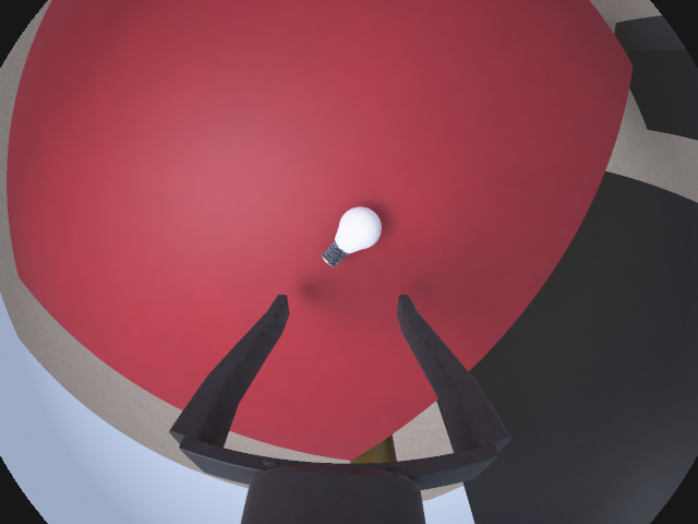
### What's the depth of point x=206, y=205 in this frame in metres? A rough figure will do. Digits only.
0.16

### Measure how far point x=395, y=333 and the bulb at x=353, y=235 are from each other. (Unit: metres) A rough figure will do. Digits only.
0.11

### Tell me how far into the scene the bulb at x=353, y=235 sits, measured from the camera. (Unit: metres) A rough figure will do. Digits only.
0.15

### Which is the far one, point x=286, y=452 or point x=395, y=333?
point x=286, y=452

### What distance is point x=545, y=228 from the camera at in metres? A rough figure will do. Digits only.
0.18

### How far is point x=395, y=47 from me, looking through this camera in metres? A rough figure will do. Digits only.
0.12

